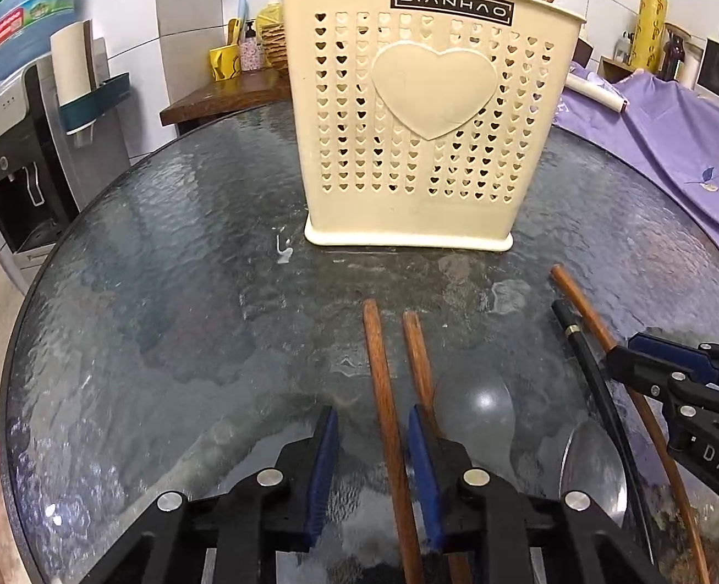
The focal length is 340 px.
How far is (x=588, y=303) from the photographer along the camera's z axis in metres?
0.165

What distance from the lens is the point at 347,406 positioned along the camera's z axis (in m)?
0.133

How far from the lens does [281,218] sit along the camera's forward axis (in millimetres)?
231

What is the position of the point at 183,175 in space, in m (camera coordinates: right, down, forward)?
(-0.180, -0.123, 0.300)

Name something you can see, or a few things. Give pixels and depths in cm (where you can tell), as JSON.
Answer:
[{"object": "round glass table", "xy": [156, 288]}, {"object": "cream utensil holder", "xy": [420, 123], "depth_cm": 14.6}]

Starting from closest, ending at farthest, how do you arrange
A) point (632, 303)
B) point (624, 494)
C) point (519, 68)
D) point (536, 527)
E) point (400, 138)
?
point (536, 527), point (624, 494), point (519, 68), point (400, 138), point (632, 303)

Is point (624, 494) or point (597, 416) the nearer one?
point (624, 494)

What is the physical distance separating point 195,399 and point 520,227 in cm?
23.6

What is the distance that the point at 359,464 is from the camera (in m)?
0.116

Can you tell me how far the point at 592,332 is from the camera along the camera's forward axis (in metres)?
0.157

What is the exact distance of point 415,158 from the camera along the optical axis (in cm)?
16.2

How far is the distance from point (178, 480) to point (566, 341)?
0.198 metres

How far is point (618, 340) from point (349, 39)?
0.691 ft

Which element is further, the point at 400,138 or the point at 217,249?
the point at 217,249

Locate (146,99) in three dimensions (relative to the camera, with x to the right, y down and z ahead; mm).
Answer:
(-512, -478, 596)

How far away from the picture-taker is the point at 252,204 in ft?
0.809

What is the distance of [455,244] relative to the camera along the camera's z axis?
0.658 ft

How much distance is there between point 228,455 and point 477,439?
0.099 m
